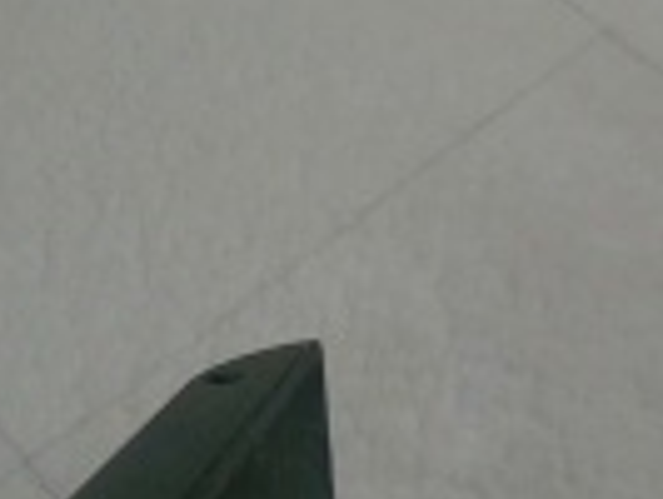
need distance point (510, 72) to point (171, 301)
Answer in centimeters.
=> 5.5 cm
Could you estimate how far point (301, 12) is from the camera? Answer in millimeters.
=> 165 mm
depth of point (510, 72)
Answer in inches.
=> 6.0 in
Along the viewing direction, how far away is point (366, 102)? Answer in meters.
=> 0.154 m
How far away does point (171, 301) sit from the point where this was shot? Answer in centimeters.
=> 14.0 cm
